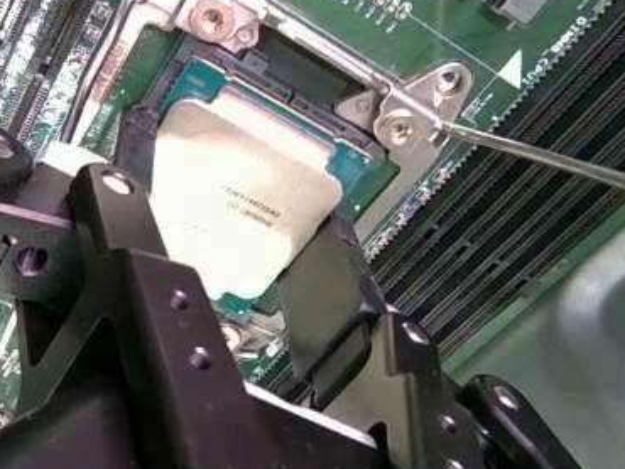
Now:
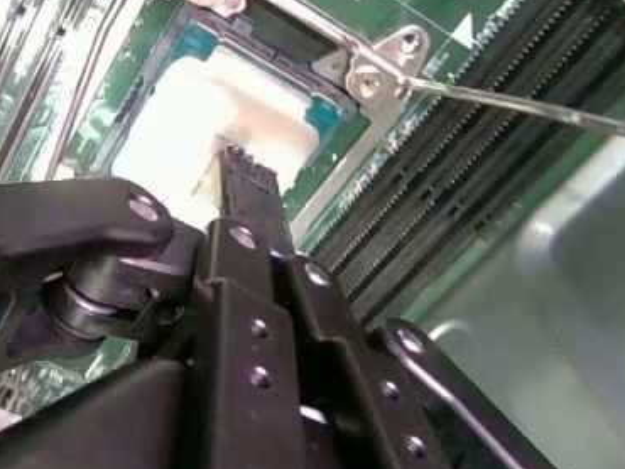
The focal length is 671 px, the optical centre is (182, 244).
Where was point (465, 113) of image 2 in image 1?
[510, 161]
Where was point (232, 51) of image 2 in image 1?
[242, 91]
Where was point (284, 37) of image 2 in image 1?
[303, 76]
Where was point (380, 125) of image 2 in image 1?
[412, 173]
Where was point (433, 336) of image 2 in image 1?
hidden
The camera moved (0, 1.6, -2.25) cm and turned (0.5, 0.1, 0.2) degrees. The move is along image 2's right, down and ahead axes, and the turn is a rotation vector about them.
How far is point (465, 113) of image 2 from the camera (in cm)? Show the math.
Match in image 1: (510, 161)
Lens distortion: small
Corrected for the turn = (510, 161) rotated by (-0.5, -0.1, -0.2) degrees = (508, 166)
Parallax in y = 166 − 113 = 53 px
Pixels from centre = 166 − 244 = -78 px
Depth = (focal length × move down − pixels from centre × move ahead) / parallax = (671 × 1.6 − (-78) × (-2.25)) / 53 = (1073.6 − 175.5) / 53 = 898.1 / 53 = 16.9 cm
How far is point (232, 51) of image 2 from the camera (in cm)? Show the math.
Match in image 1: (242, 91)
Lens distortion: small
Corrected for the turn = (242, 91) rotated by (-0.5, -0.1, -0.2) degrees = (240, 97)
Parallax in y = 97 − 51 = 46 px
Pixels from centre = 97 − 244 = -147 px
Depth = (focal length × move down − pixels from centre × move ahead) / parallax = (671 × 1.6 − (-147) × (-2.25)) / 46 = (1073.6 − 330.75) / 46 = 742.85 / 46 = 16.1 cm
